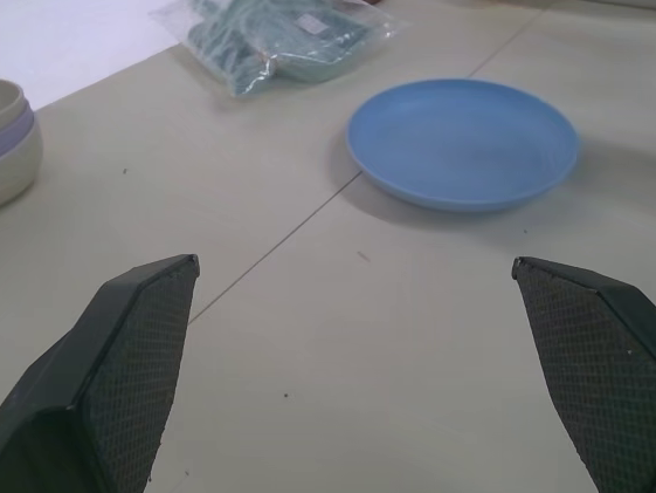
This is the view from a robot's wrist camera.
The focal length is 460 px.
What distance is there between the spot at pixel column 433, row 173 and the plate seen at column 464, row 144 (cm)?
5.5

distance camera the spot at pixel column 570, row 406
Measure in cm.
8.5

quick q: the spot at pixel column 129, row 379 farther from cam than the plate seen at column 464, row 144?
no

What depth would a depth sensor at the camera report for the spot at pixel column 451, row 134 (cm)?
43.6

